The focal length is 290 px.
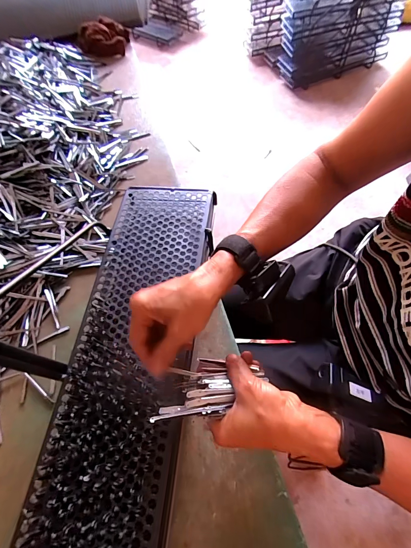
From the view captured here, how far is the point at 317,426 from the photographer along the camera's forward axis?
247 mm

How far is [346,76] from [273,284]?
175.1cm

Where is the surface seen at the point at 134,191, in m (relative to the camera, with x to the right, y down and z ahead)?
(-0.117, -0.136, 0.480)

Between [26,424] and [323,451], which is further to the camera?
[26,424]

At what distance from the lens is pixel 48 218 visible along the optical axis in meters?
0.503

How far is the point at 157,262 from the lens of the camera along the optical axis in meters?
0.411

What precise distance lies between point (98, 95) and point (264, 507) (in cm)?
83.9

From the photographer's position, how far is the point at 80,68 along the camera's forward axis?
736 mm

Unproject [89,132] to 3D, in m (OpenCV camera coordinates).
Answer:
(-0.241, -0.295, 0.608)

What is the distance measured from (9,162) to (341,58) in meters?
1.671

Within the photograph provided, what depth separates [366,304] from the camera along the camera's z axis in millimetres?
332

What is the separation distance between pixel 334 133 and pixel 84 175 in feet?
4.499

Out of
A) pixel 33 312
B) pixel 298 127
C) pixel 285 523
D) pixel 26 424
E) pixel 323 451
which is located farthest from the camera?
pixel 298 127

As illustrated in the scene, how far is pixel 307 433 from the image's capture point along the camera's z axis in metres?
0.243

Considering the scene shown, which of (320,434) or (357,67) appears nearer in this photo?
(320,434)

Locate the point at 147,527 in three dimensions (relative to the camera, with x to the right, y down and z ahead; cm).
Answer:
(-5.4, 23.9, 27.6)

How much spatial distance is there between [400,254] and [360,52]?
5.729 feet

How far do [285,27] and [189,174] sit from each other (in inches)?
34.20

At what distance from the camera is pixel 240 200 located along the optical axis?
1.268 m

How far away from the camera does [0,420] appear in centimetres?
39.8

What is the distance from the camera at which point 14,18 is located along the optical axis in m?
0.883

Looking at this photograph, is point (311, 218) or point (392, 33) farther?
point (392, 33)

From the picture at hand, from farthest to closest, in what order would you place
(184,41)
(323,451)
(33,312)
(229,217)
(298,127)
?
(184,41), (298,127), (229,217), (33,312), (323,451)
